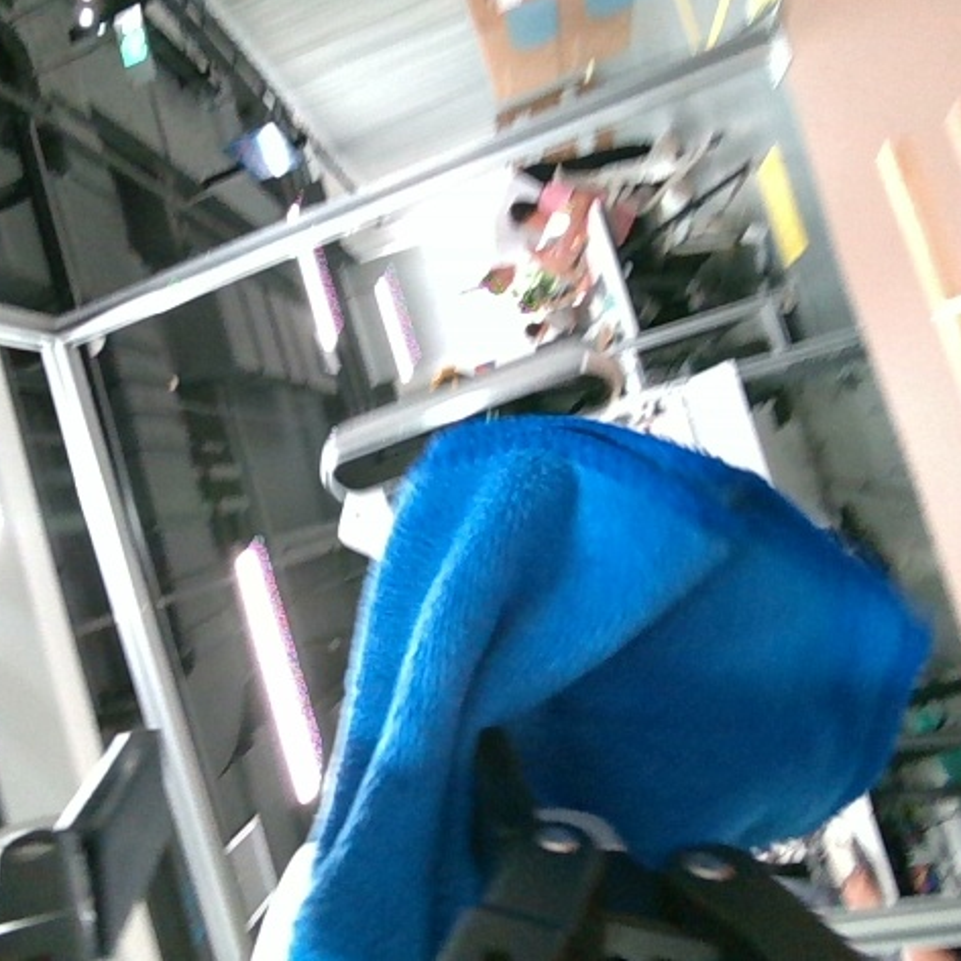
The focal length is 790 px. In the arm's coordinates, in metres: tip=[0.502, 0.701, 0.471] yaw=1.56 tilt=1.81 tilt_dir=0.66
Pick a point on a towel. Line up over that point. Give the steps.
Towel: at (601, 593)
Where the gripper would land: (797, 672)
Gap right in the picture ≈ -0.031 m
Gap up in the picture ≈ -0.005 m (as if seen from straight overhead; perspective puts the point's pixel above the landing spot)
Picture right, in the arm's axes = (cos(yaw), sin(yaw)) = (cos(1.56), sin(1.56)) = (0.011, 1.000)
Picture up, in the arm's axes = (-sin(yaw), cos(yaw)) = (-1.000, 0.011)
Move = gap right × picture right + gap up × picture up = -0.031 × (0.011, 1.000) + (-0.005) × (-1.000, 0.011) = (0.005, -0.031) m
Target = tip + move = (0.502, 0.701) + (0.005, -0.031) = (0.507, 0.670) m
Length of the move = √(0.005² + (-0.031)²) = 0.031 m
Lined up before moving (within 0.02 m)? 0.031 ≥ 0.02, so no
